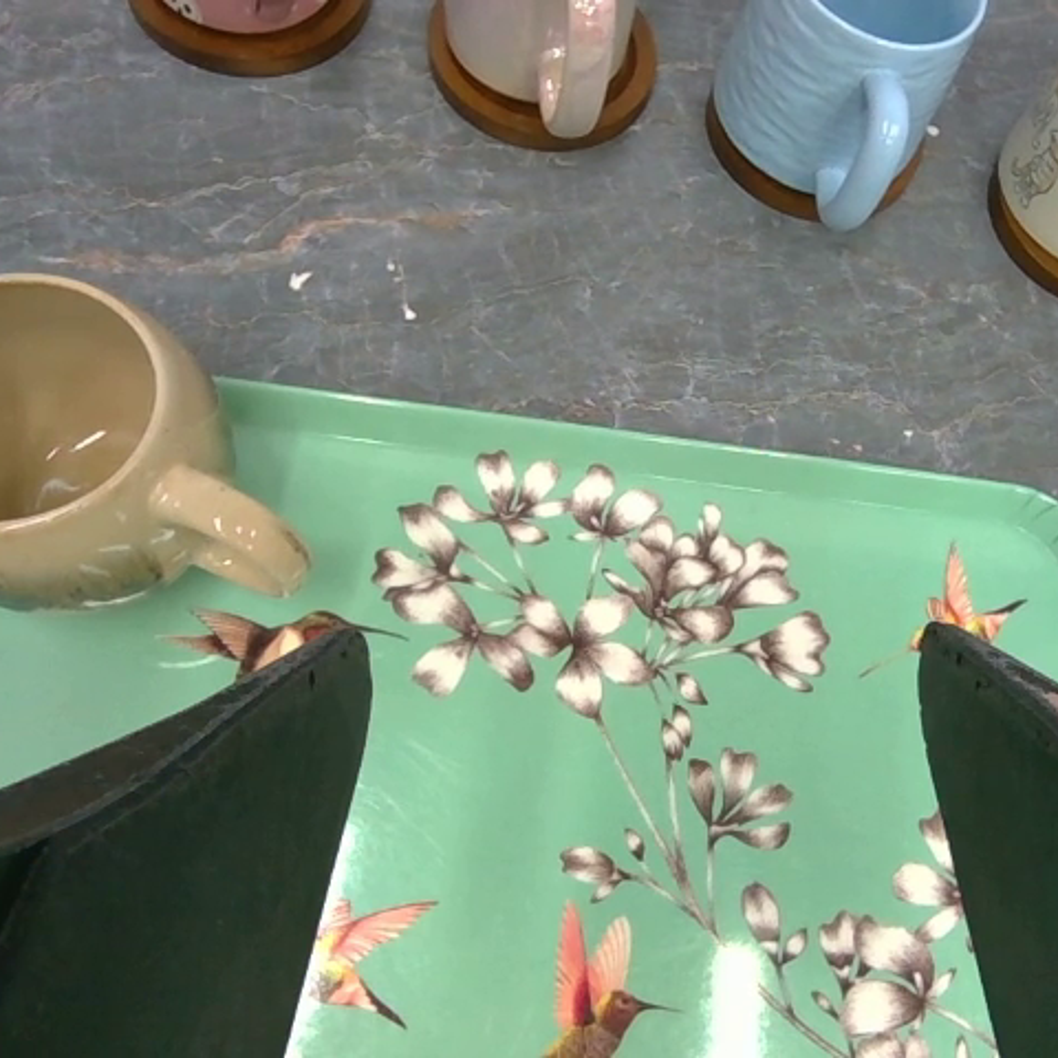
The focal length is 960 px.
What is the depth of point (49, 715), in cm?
32.5
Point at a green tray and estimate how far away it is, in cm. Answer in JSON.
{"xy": [523, 814], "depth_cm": 34.0}
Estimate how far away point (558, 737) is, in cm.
35.1
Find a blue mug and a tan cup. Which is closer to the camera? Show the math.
Blue mug: pixel (834, 71), depth ~ 38.2 cm
Tan cup: pixel (29, 428), depth ~ 33.2 cm
Compare the depths: 33.2 < 38.2
Answer: tan cup
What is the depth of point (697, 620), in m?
0.38
